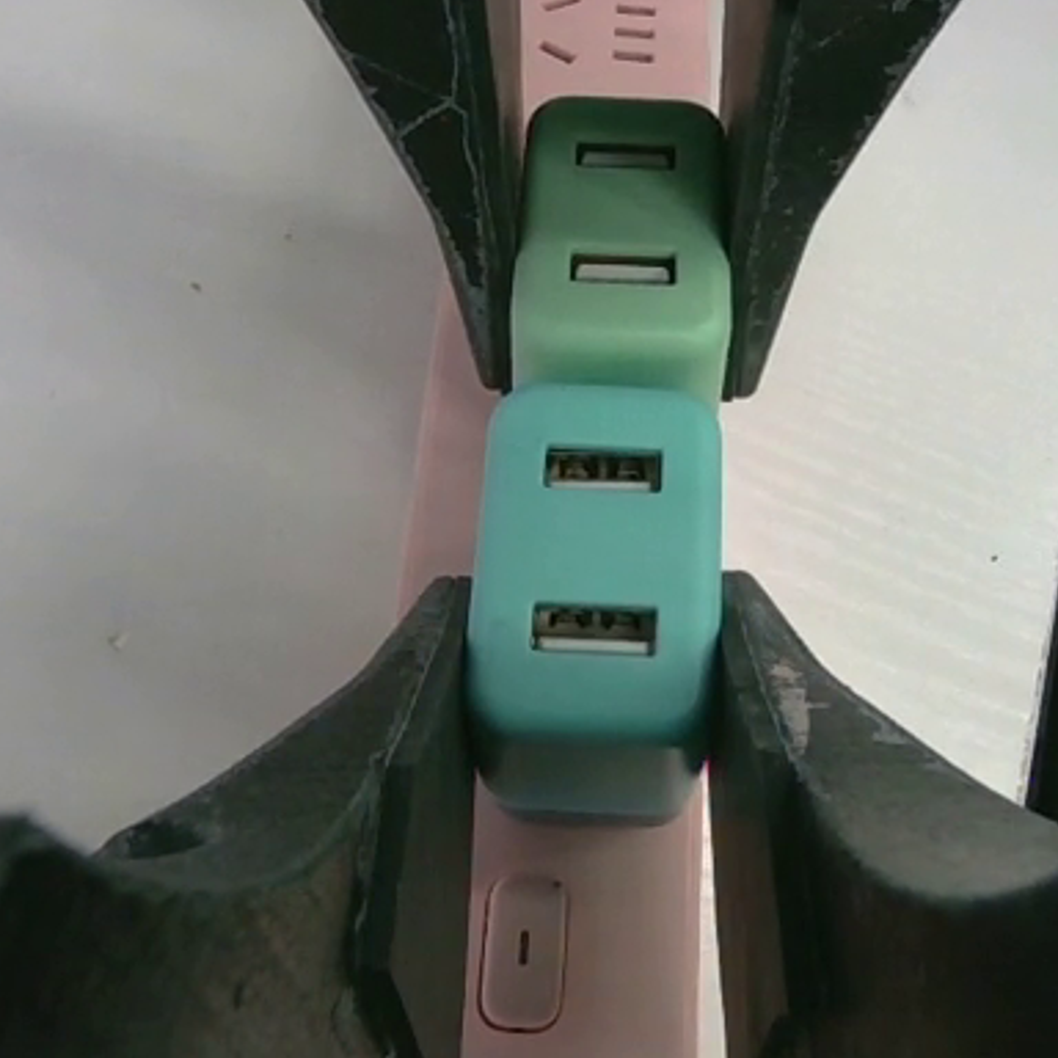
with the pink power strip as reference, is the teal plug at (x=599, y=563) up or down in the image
Up
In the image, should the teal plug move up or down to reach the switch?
Down
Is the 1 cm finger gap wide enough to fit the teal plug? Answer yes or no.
No
